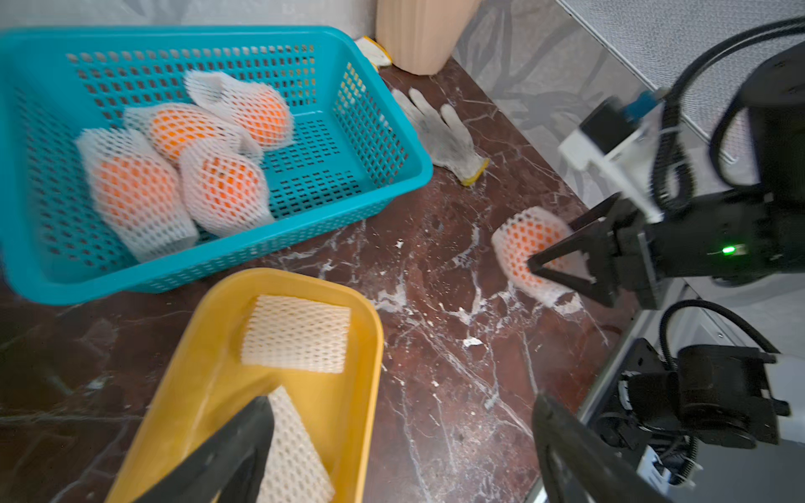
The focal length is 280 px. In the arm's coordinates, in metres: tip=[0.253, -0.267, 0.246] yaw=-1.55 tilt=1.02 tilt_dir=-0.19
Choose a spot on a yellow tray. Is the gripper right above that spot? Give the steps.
Yellow tray: pixel (196, 370)
Where the gripper would land: (330, 417)
Gap right in the image: about -0.120 m
Gap up in the image: about 0.034 m
Image right, in the arm's axes = (cos(yaw), sin(yaw)) = (cos(-1.55), sin(-1.55)) = (0.021, -1.000)
Image up, in the arm's axes = (-sin(yaw), cos(yaw)) = (1.000, 0.021)
Move = gap right * image right + gap up * image up = -0.120 * (0.021, -1.000) + 0.034 * (1.000, 0.021) = (0.031, 0.121) m
Target = tip + move = (0.253, -0.267) + (0.031, 0.121) = (0.284, -0.146) m
Distance to move = sqrt(0.031^2 + 0.121^2) = 0.125 m
Lined up (within 0.02 m)? 0.125 >= 0.02, so no
